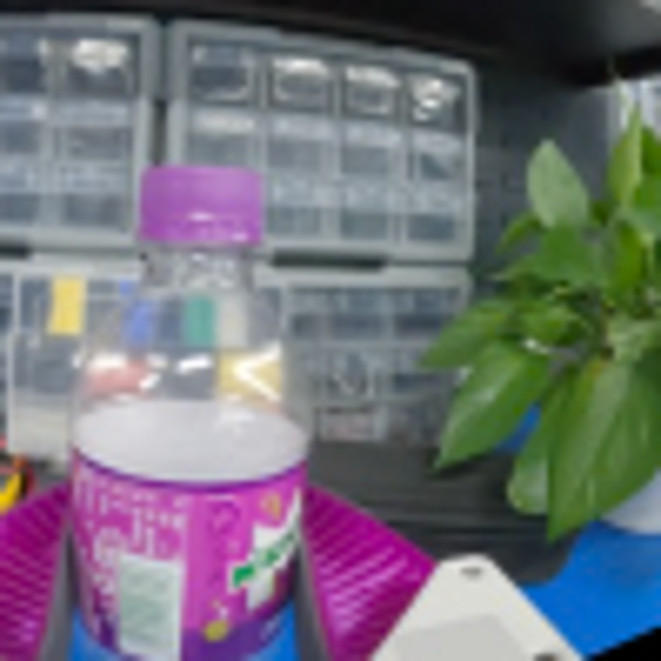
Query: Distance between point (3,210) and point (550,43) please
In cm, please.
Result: approx. 59.0 centimetres
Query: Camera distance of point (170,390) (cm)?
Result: approx. 11.2 centimetres
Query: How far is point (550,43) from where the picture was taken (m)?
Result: approx. 0.575 metres
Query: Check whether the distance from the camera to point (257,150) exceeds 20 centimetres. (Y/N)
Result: Y
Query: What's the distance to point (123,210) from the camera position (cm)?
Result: approx. 40.2 centimetres
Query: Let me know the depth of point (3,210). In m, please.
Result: approx. 0.372 metres
